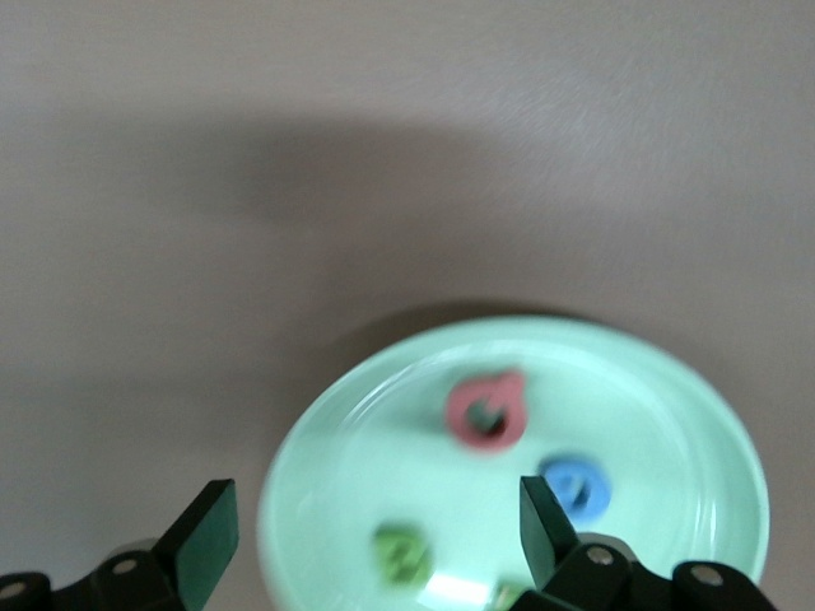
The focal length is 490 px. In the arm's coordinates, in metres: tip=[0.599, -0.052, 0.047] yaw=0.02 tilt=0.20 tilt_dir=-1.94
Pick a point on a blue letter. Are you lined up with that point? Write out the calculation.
Blue letter: at (576, 484)
Where the gripper would land: (393, 411)
Error right in the image ≈ 0.080 m
Error up in the image ≈ -0.035 m
Image right, in the arm's axes = (cos(yaw), sin(yaw)) = (cos(0.02), sin(0.02)) = (1.000, 0.020)
Image up, in the arm's axes = (-sin(yaw), cos(yaw)) = (-0.020, 1.000)
Move = error right × image right + error up × image up = 0.080 × (1.000, 0.020) + (-0.035) × (-0.020, 1.000) = (0.081, -0.033) m
New position = tip + move = (0.599, -0.052) + (0.081, -0.033) = (0.680, -0.085) m
Distance to move = √(0.081² + (-0.033)²) = 0.087 m
Lined up (within 0.02 m)? 0.087 ≥ 0.02, so no
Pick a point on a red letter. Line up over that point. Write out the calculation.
Red letter: at (484, 410)
Where the gripper would land: (393, 411)
Error right in the image ≈ 0.038 m
Error up in the image ≈ 0.004 m
Image right, in the arm's axes = (cos(yaw), sin(yaw)) = (cos(0.02), sin(0.02)) = (1.000, 0.020)
Image up, in the arm's axes = (-sin(yaw), cos(yaw)) = (-0.020, 1.000)
Move = error right × image right + error up × image up = 0.038 × (1.000, 0.020) + 0.004 × (-0.020, 1.000) = (0.038, 0.005) m
New position = tip + move = (0.599, -0.052) + (0.038, 0.005) = (0.637, -0.047) m
Distance to move = √(0.038² + 0.005²) = 0.038 m
Lined up before moving (within 0.02 m)? 0.038 ≥ 0.02, so no
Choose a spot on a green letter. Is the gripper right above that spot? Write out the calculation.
Green letter: at (404, 555)
Where the gripper would land: (393, 411)
Error right in the image ≈ 0.003 m
Error up in the image ≈ -0.077 m
Image right, in the arm's axes = (cos(yaw), sin(yaw)) = (cos(0.02), sin(0.02)) = (1.000, 0.020)
Image up, in the arm's axes = (-sin(yaw), cos(yaw)) = (-0.020, 1.000)
Move = error right × image right + error up × image up = 0.003 × (1.000, 0.020) + (-0.077) × (-0.020, 1.000) = (0.005, -0.077) m
New position = tip + move = (0.599, -0.052) + (0.005, -0.077) = (0.604, -0.129) m
Distance to move = √(0.005² + (-0.077)²) = 0.077 m
Lined up (within 0.02 m)? 0.077 ≥ 0.02, so no
